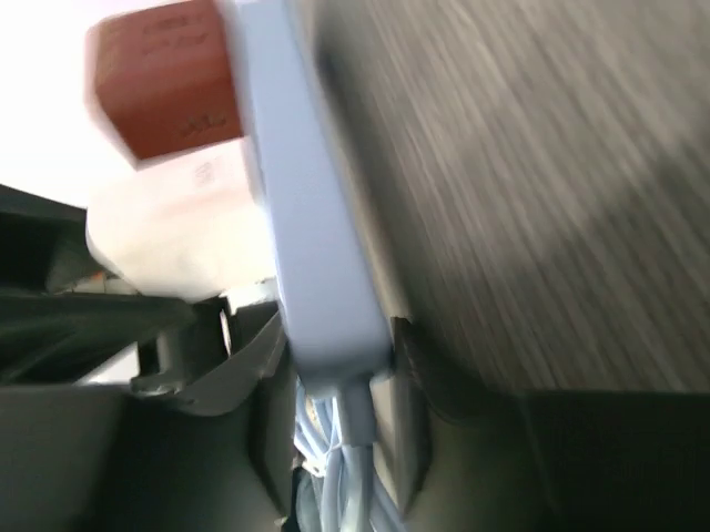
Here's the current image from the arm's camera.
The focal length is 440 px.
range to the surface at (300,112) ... 14.6 cm
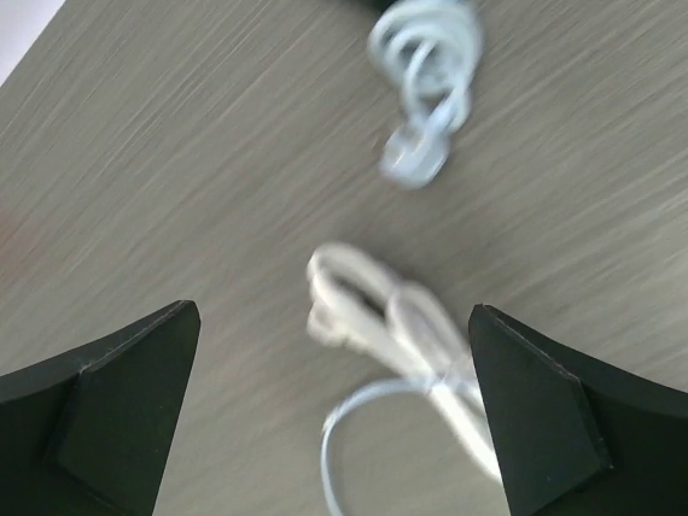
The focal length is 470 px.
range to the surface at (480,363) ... 13.9 cm
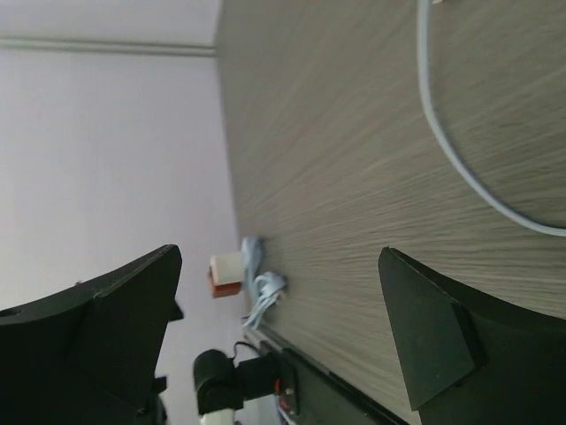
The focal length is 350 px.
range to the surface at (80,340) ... 7.7 cm
